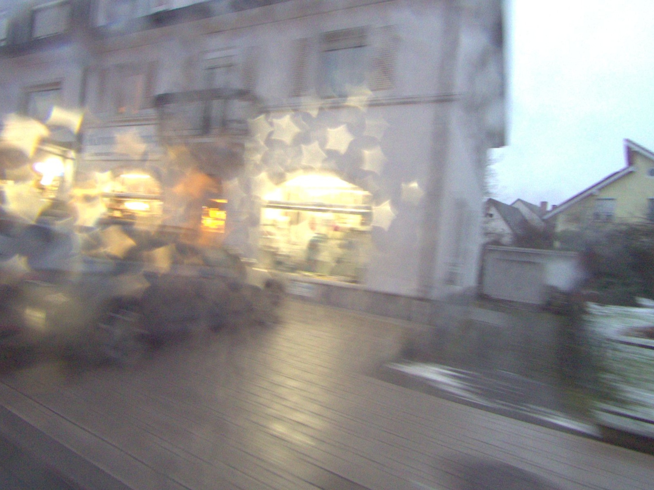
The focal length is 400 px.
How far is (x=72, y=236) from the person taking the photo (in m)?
3.86

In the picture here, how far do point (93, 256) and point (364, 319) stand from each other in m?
5.65

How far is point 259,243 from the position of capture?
10.6 m

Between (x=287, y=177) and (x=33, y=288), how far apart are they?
725 centimetres

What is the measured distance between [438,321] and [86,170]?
40.1 ft

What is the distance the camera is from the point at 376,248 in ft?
29.8

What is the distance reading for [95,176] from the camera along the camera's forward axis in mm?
13104

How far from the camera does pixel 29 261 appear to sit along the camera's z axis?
3447 mm

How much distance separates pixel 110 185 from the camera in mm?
13290

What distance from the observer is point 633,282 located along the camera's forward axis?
63.7 feet

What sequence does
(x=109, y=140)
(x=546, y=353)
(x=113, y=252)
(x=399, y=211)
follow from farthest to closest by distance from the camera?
(x=109, y=140) → (x=546, y=353) → (x=399, y=211) → (x=113, y=252)

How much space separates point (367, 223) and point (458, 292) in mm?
3504

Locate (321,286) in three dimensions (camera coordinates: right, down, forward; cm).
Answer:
(-13, 94, 953)

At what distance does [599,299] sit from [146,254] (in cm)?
2128

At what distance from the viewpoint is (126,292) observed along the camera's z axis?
409 centimetres

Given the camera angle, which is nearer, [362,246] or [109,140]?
[362,246]

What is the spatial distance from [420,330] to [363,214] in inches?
117

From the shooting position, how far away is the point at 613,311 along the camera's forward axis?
684 inches

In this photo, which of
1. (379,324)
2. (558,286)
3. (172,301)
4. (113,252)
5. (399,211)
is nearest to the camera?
(113,252)

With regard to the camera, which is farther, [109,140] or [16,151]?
[16,151]

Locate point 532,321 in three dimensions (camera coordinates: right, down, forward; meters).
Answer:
(7.60, 2.75, 15.19)

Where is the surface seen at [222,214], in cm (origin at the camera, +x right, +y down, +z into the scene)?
(-285, -78, 1088)

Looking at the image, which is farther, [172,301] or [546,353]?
[546,353]
